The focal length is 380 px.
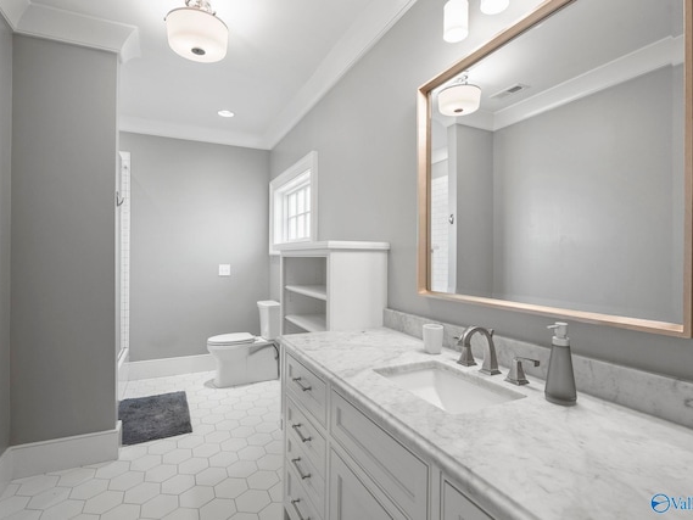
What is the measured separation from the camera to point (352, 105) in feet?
8.02

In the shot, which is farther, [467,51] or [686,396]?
[467,51]

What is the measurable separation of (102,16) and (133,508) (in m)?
2.69

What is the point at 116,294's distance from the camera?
235cm

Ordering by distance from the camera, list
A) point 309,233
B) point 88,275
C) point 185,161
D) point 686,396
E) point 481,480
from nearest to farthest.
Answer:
1. point 481,480
2. point 686,396
3. point 88,275
4. point 309,233
5. point 185,161

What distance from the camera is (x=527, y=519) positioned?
61 centimetres

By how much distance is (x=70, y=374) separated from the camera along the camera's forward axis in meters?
2.18

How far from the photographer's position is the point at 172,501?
6.05ft

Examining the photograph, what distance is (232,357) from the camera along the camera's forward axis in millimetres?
3379

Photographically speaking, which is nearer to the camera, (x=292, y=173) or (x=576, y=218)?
(x=576, y=218)

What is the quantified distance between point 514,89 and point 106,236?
2.30 meters

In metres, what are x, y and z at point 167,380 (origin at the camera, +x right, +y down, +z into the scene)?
(-1.74, 1.17, 3.62)

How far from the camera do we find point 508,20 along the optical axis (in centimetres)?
135

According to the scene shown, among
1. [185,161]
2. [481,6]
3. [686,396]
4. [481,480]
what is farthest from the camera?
[185,161]

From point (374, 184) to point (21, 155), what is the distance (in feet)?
6.55

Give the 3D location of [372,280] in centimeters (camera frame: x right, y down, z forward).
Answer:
(13, 11, 201)

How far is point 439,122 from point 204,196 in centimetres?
302

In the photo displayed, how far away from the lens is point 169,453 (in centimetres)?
227

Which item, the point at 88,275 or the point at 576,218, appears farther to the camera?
the point at 88,275

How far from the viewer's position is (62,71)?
216 cm

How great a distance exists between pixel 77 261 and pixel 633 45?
270 centimetres

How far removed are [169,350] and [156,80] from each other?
2493 mm

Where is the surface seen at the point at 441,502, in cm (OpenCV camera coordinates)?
(19, 49, 78)
